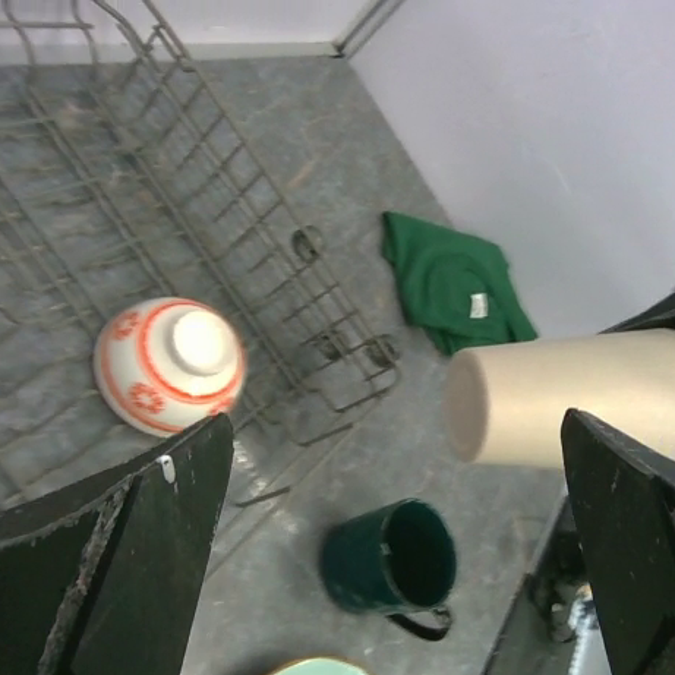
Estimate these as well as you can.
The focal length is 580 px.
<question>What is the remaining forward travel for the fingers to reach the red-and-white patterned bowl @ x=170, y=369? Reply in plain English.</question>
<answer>Around 168 millimetres to go.</answer>
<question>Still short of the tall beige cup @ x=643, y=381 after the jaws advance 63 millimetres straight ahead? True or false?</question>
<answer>True.</answer>
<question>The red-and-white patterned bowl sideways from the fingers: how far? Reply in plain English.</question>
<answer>Maybe 161 millimetres left.</answer>
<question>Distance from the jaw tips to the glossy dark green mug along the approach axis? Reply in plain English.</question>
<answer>Something like 78 millimetres.</answer>
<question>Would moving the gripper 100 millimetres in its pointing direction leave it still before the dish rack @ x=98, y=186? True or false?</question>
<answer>True.</answer>
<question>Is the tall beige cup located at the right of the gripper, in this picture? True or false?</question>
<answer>True.</answer>
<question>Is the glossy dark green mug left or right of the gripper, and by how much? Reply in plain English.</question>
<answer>That's 30 millimetres left.</answer>
